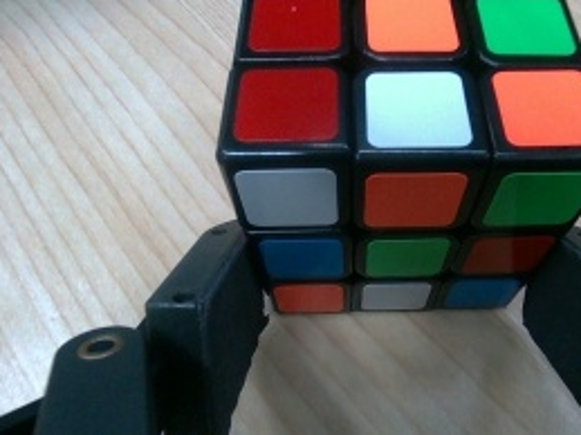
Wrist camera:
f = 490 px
From the camera's viewpoint, is the cube at (x=409, y=110) closer in than point (x=445, y=402)?

yes

Please tell me the depth of point (x=460, y=386) as seen from the camera.

10.1 cm

So how far away from us is point (x=290, y=176) in this picture?

6.5 cm

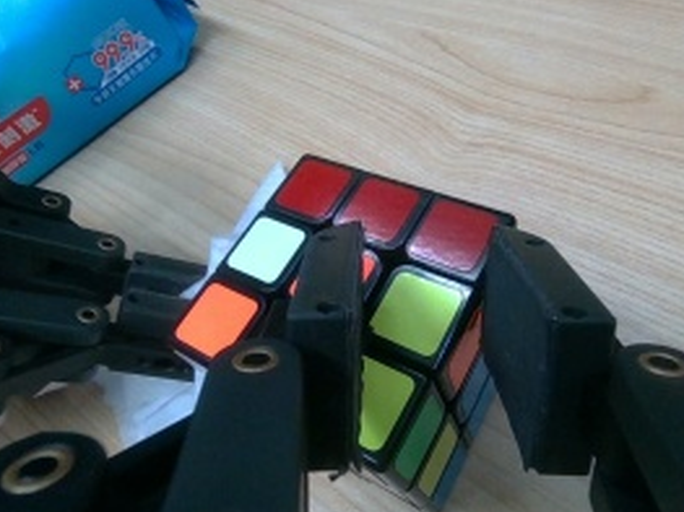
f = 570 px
From the camera's viewpoint, is point (x=27, y=35) closer in than point (x=557, y=419)?

no

Please tell me the depth of point (x=243, y=175) as seen from the camera.

22.5 cm

So how far away from us is the cube at (x=391, y=302) in this picture?

9.5 cm

